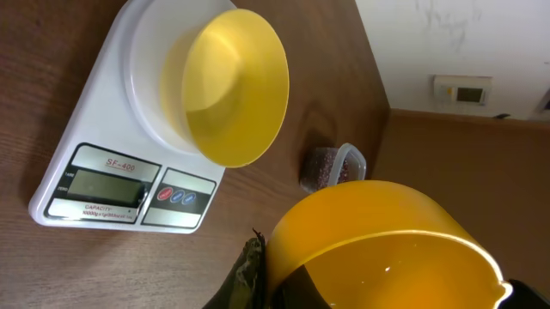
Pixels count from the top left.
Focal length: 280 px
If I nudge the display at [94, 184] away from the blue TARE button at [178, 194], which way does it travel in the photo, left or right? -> left
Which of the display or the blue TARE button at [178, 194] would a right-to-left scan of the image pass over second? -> the display
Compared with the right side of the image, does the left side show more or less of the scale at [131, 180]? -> more
